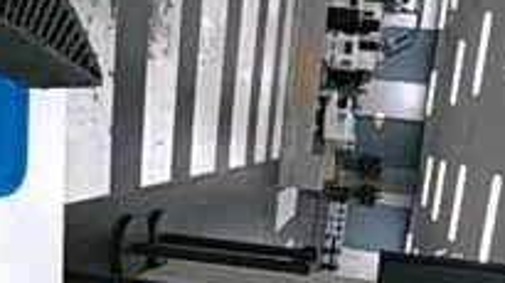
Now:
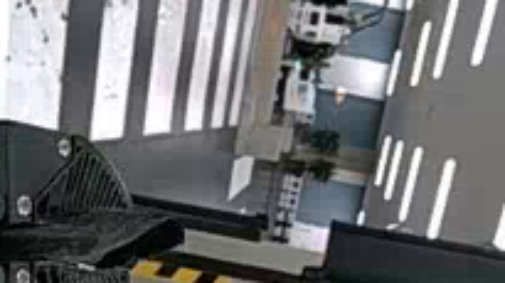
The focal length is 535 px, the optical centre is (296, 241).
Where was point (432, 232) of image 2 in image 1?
[484, 252]
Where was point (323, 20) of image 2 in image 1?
[357, 48]
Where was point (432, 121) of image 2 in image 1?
[474, 138]
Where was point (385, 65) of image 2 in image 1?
[422, 85]
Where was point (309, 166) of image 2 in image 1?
[353, 191]
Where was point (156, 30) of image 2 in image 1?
[196, 77]
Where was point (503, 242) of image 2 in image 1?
out of view
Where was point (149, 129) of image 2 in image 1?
[195, 170]
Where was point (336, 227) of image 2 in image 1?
[385, 257]
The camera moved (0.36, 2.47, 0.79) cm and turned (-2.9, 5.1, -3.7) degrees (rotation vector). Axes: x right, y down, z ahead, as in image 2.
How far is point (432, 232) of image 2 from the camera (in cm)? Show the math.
Match in image 1: (484, 252)
Lens distortion: small
Corrected for the turn = (484, 252) rotated by (2.9, -5.1, 3.7) degrees = (432, 235)
Shift in y = 235 − 232 = 3 px, too small to triangulate
Depth ≈ 652.1 cm
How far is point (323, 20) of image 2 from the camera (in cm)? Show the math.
Match in image 1: (357, 48)
Lens distortion: small
Corrected for the turn = (357, 48) rotated by (2.9, -5.1, 3.7) degrees = (323, 21)
Shift in y = 21 − 20 = 1 px, too small to triangulate
Depth ≈ 879.5 cm
